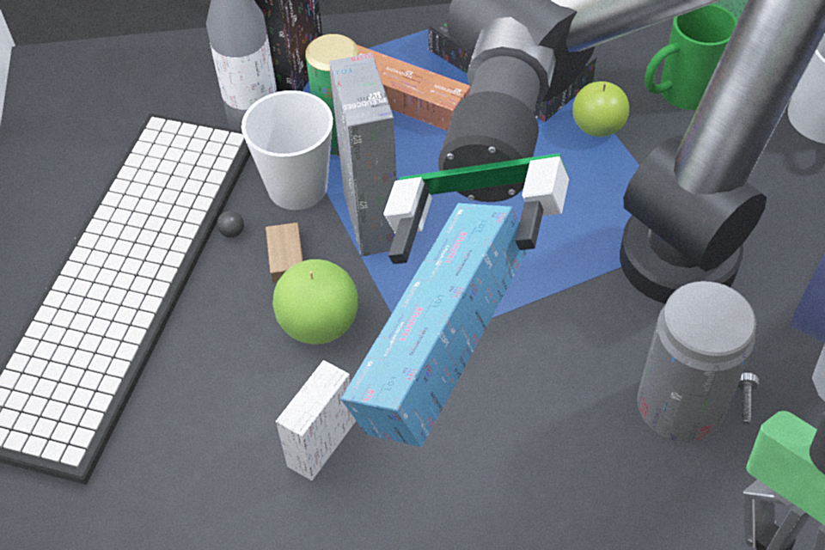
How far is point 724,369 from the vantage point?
889 mm

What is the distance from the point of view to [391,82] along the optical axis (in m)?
1.226

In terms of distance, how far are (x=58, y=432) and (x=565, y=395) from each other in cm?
46.4

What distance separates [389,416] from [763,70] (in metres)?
0.455

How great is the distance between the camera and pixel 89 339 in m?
1.055

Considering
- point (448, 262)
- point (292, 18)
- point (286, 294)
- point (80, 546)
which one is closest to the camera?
point (448, 262)

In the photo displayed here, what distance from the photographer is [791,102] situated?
1219mm

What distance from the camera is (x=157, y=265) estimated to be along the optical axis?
1.106 metres

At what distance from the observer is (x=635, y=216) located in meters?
1.053

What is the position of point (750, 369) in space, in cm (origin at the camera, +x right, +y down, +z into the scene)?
(31.8, 8.9, 103.7)

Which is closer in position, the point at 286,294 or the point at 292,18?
the point at 286,294

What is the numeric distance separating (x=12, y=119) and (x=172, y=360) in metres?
0.399

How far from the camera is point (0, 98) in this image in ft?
4.149

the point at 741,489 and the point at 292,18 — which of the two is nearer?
the point at 741,489

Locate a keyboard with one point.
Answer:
[114, 296]

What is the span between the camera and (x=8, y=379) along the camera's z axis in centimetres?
103.0

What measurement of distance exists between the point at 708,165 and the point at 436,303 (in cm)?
36.6

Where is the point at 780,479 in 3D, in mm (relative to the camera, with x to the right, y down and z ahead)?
(236, 131, 706)
